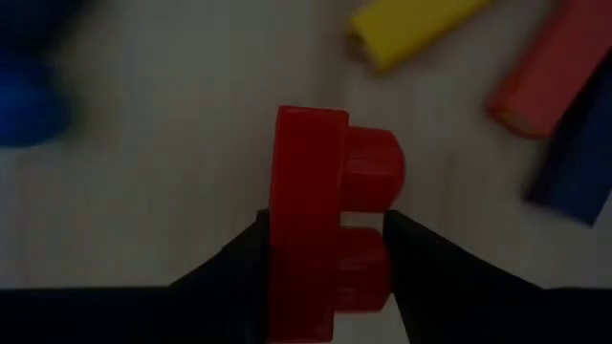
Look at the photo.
farther item, the red two-stud block located at x=325, y=182 vs the surface at x=192, y=44:
The surface at x=192, y=44
distance camera to the surface at x=77, y=95:
13 centimeters
camera depth of the surface at x=468, y=171:
14 centimeters
depth at the surface at x=553, y=120:
12 centimeters
the surface at x=167, y=277 camera range:
14 centimeters
